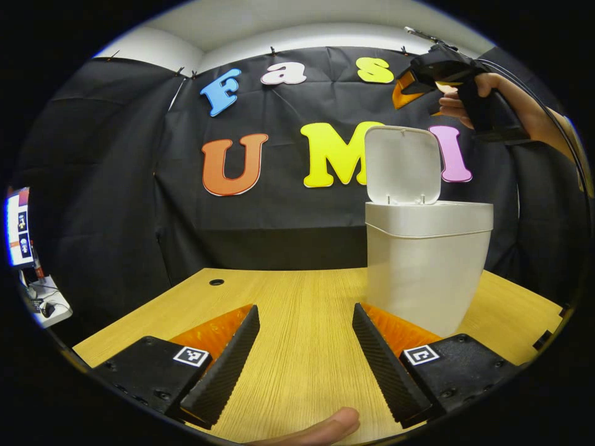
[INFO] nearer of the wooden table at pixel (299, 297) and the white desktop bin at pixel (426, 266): the white desktop bin
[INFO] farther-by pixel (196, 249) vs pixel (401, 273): 52.0 cm
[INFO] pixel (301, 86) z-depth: 68.1 cm
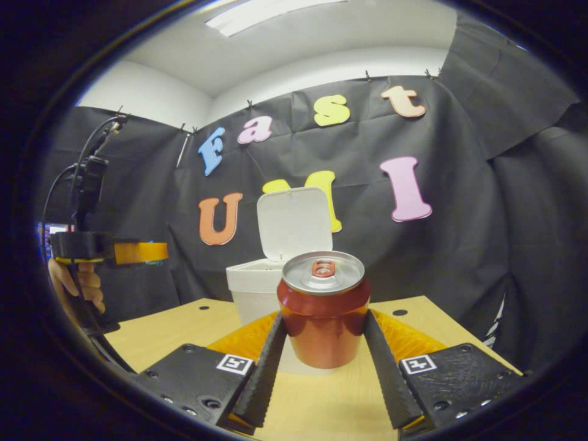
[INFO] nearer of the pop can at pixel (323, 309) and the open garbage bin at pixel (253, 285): the pop can
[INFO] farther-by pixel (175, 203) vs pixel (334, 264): 102.8 cm
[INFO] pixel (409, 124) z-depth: 69.7 cm
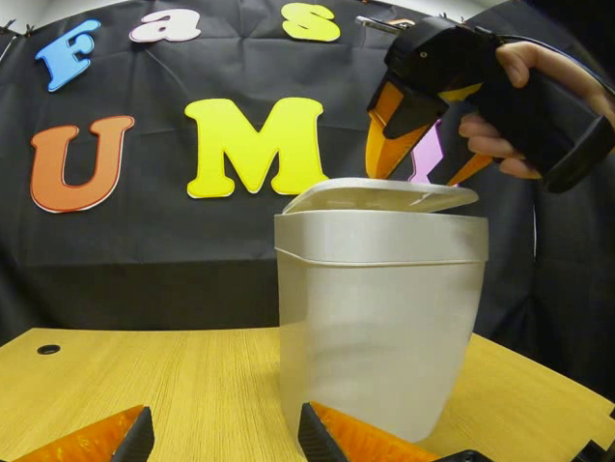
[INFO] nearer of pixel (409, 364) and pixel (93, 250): pixel (409, 364)
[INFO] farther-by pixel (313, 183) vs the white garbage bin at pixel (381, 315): 50.1 cm
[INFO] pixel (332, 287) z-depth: 22.2 cm
